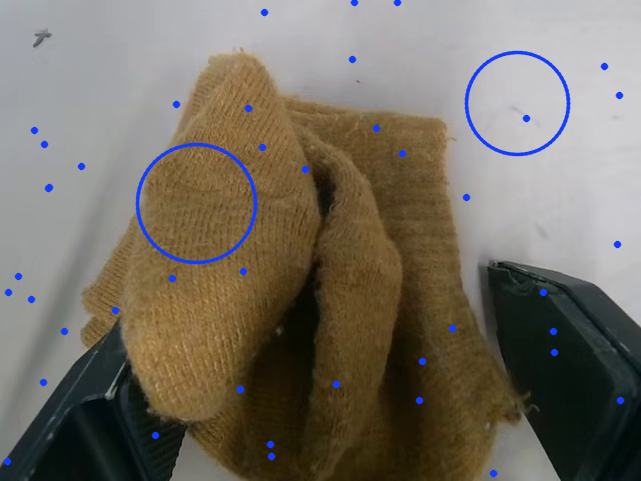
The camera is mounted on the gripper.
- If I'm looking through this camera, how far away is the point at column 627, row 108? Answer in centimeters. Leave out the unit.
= 11.3
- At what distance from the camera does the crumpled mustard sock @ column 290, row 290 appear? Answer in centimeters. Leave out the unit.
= 7.0
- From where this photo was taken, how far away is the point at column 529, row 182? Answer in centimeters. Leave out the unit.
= 11.0
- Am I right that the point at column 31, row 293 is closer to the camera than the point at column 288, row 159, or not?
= no
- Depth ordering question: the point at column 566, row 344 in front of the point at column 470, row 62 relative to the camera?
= yes
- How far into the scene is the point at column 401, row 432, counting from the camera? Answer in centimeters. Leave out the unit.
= 7.9
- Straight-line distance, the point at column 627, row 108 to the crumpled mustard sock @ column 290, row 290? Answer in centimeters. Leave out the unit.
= 11.5
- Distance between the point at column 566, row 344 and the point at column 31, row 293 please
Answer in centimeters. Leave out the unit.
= 13.7
